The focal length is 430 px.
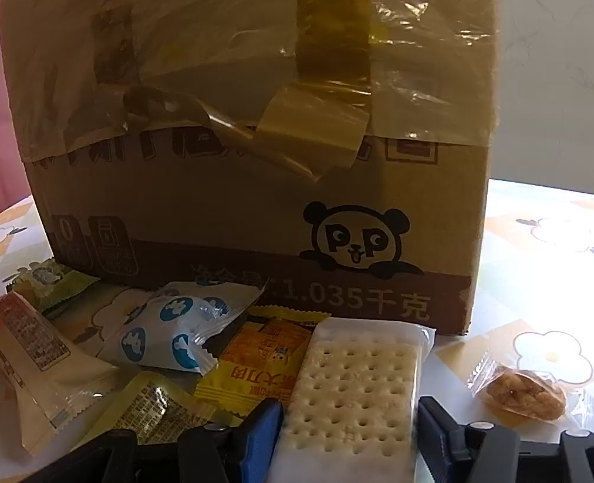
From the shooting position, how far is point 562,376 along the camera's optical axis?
0.529ft

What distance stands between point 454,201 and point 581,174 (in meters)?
1.378

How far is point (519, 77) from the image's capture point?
1.163 metres

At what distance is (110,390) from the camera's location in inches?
7.29

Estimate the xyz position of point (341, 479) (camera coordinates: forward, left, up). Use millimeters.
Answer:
(101, -11, -61)

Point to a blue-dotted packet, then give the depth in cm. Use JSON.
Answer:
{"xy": [174, 329], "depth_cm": 17.9}

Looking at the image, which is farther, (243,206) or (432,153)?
(243,206)

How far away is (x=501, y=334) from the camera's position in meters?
0.193

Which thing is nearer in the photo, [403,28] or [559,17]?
[403,28]

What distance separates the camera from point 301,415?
12.1 cm

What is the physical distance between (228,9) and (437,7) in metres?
0.081

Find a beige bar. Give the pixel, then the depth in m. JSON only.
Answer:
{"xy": [33, 358], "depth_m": 0.174}

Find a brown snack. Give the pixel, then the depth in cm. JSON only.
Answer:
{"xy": [526, 393], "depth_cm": 14.2}

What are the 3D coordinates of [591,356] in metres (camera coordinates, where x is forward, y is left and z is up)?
(0.168, -0.139, -0.052)

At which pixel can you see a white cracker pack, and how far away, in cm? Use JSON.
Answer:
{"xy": [355, 399], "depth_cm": 12.2}

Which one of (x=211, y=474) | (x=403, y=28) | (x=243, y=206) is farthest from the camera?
(x=243, y=206)

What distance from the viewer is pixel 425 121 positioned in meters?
0.152

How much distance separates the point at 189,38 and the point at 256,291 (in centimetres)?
12.0

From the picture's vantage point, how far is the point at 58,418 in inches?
6.27

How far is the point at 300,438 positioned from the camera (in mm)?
114

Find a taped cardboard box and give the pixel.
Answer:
(256, 147)

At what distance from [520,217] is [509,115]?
1.114 meters
